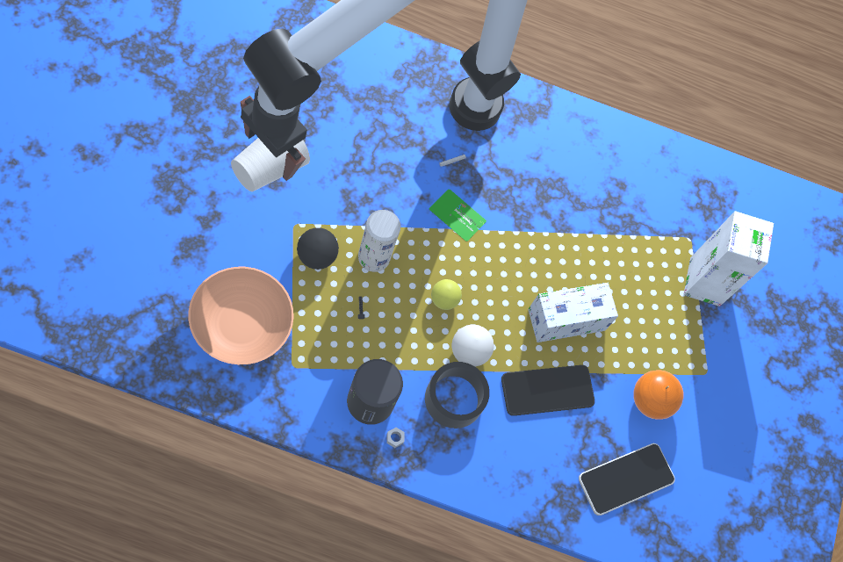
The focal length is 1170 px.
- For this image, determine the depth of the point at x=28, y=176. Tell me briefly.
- 1.88 m.
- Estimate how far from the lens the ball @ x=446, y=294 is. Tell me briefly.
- I'd estimate 1.87 m.
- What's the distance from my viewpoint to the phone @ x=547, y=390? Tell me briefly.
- Close to 1.88 m.
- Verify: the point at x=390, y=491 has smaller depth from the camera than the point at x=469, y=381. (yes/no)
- no
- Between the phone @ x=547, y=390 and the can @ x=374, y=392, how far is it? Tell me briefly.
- Estimated: 0.31 m.
